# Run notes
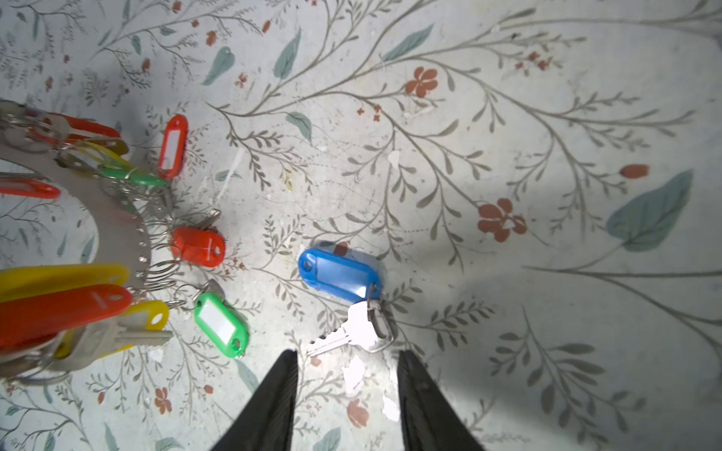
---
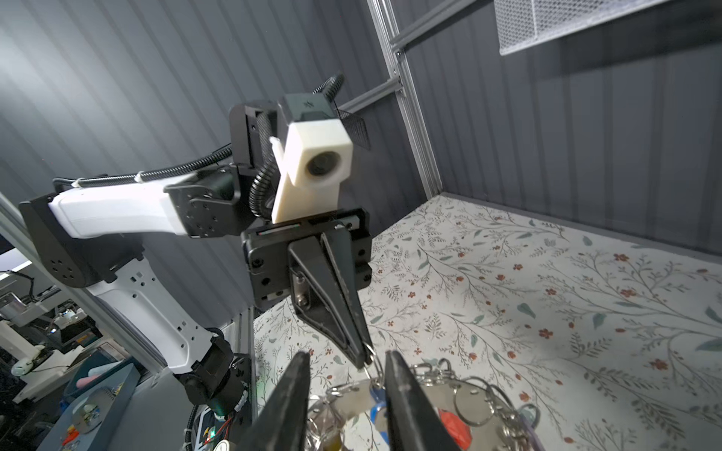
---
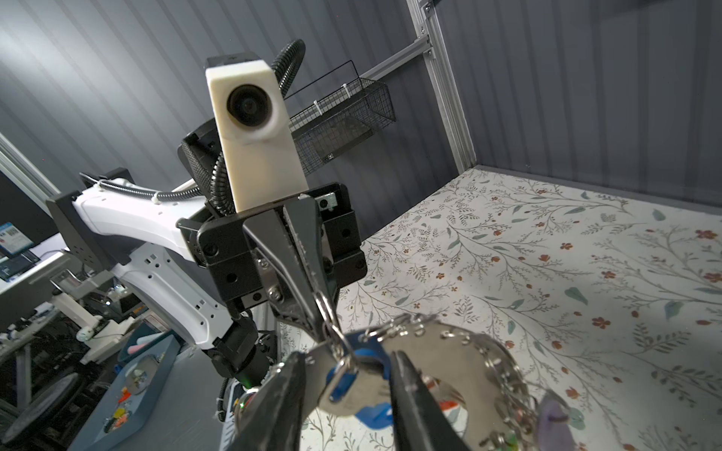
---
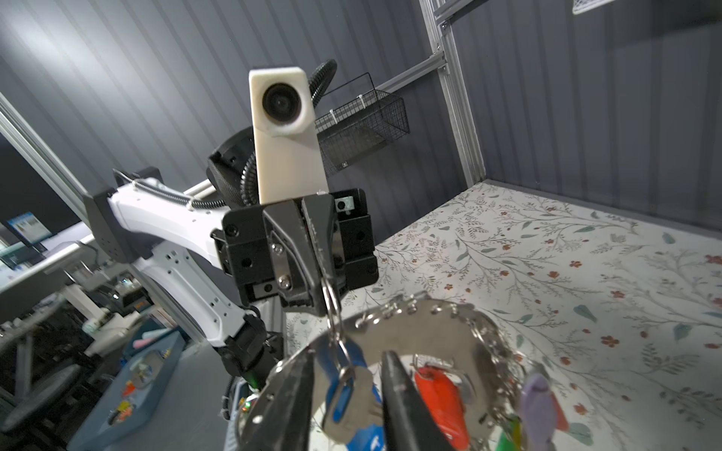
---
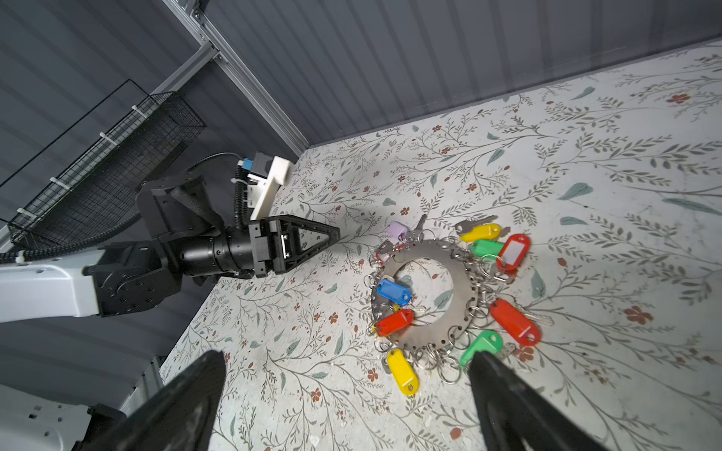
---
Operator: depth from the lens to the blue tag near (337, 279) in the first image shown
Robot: 5.3 inches
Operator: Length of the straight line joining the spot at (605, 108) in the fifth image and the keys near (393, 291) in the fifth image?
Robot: 13.9 inches
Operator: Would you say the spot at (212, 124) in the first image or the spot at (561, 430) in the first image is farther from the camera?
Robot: The spot at (212, 124) in the first image
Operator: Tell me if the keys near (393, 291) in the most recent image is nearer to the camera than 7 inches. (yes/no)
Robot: No
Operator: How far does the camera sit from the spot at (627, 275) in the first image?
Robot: 3.8 inches
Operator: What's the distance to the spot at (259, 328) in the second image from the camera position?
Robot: 27.3 inches
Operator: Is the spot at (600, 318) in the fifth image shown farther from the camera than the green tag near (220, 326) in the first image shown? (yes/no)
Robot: Yes
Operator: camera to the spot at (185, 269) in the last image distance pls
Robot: 12.5 inches
